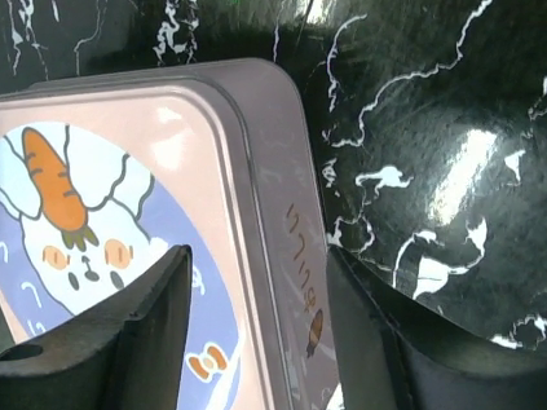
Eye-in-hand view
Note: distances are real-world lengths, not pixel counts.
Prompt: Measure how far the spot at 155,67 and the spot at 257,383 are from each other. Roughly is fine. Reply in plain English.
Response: About 15cm.

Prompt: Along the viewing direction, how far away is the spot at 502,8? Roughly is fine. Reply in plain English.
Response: Close to 16cm.

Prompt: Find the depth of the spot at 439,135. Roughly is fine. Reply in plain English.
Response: Roughly 19cm.

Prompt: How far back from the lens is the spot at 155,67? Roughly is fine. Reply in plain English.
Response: Roughly 24cm.

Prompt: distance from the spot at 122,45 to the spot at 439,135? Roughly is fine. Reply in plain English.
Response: approx 15cm

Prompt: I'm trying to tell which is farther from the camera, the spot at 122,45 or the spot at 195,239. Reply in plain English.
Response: The spot at 122,45 is the more distant one.

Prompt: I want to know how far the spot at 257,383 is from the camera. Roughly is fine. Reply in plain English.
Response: Close to 20cm.

